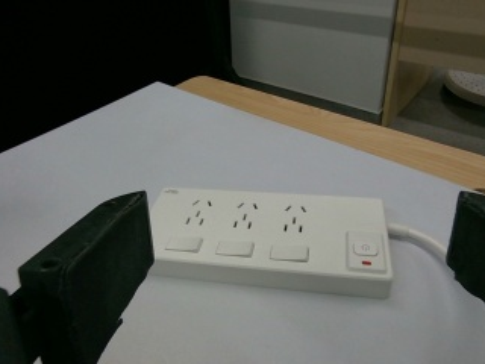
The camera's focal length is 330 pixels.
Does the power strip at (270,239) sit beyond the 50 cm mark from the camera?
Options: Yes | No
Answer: No
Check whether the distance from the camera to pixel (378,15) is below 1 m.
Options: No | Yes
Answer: No
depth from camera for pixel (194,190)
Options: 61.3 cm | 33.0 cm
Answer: 33.0 cm
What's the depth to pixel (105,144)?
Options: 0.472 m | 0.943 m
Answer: 0.472 m
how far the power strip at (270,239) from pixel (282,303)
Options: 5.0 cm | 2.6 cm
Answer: 5.0 cm
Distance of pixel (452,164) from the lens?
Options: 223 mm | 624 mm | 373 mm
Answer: 373 mm
